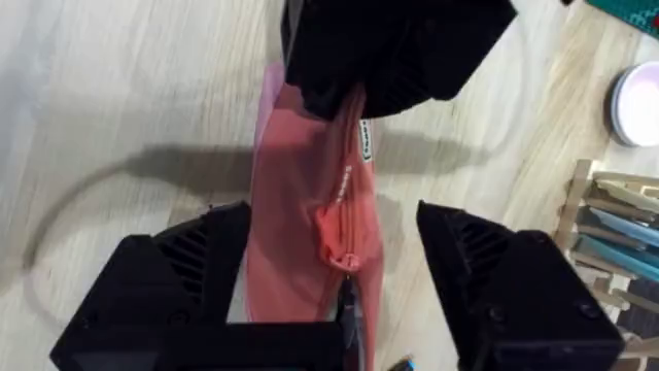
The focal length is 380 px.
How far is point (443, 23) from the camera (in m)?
0.147
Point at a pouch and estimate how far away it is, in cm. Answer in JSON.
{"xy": [304, 196], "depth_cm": 21.5}
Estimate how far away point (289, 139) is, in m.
0.224
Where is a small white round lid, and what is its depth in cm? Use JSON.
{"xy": [633, 103], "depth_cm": 35.2}
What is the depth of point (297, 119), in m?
0.222
